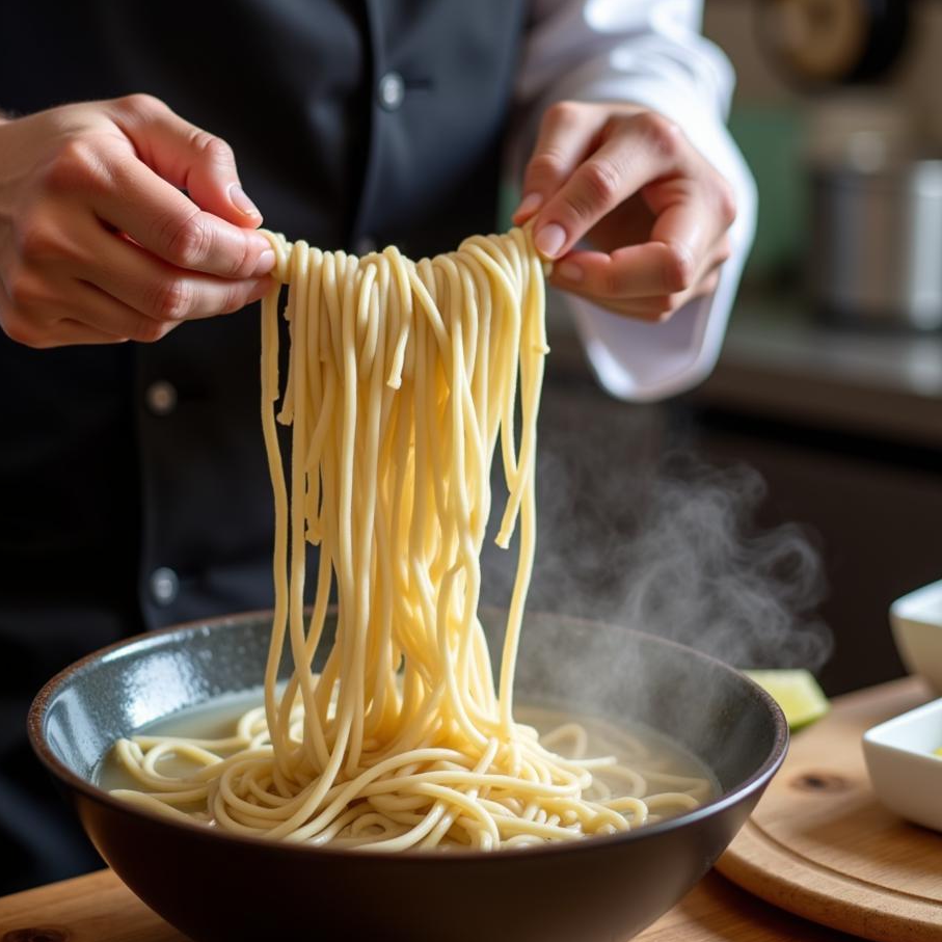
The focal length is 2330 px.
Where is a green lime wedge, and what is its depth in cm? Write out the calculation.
Location: (794, 694)
Edges: (746, 670), (823, 715)
Apparent size = sqrt((823 - 746)^2 + (715 - 670)^2) = 89 px
True size: about 4.5 cm
Distance from the camera = focal length * true size / apparent size = 2330 * 4.5 / 89 = 117.8 cm
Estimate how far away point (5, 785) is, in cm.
128.8
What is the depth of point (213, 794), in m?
1.002
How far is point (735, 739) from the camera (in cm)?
99.7
